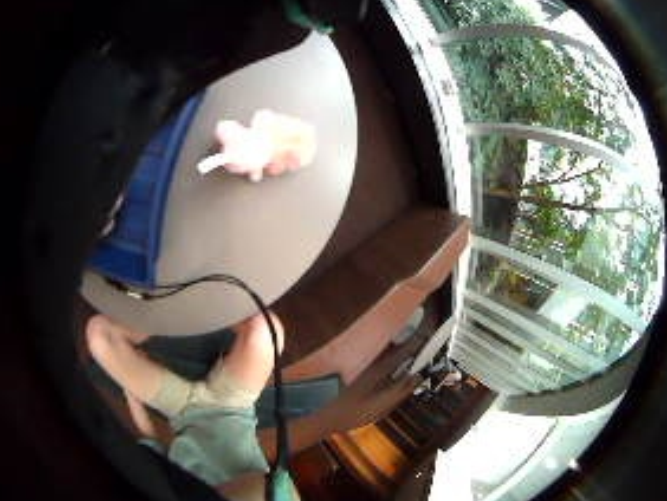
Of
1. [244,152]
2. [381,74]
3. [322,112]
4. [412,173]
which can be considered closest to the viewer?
[244,152]

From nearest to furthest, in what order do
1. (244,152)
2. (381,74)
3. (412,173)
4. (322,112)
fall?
(244,152), (322,112), (381,74), (412,173)

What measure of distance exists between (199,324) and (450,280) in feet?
7.570

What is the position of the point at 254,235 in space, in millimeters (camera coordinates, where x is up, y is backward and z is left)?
(31, -381, 177)

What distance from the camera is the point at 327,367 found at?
0.847 meters

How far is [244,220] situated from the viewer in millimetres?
360

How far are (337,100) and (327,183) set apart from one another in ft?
0.684

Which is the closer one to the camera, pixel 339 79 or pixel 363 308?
pixel 339 79

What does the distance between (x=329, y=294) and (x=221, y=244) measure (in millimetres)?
695

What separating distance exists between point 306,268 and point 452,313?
268.7 centimetres

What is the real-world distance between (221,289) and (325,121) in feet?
1.520

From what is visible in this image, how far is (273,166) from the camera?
301mm

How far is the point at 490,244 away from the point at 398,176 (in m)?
1.293

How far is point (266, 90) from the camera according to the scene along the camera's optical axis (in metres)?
0.260

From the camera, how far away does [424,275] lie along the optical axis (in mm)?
867

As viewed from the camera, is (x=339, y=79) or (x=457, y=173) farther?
(x=457, y=173)

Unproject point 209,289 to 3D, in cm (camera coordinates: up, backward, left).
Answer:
(-9.8, -36.8, 29.0)

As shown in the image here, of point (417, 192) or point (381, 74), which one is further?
point (417, 192)

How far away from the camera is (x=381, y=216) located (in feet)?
3.792

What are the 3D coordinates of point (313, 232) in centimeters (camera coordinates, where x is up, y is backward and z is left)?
(4.5, -45.2, 5.1)

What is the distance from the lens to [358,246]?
1.164 m

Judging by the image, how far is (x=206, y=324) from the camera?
0.390 meters

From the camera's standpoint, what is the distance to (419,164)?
3.592 ft
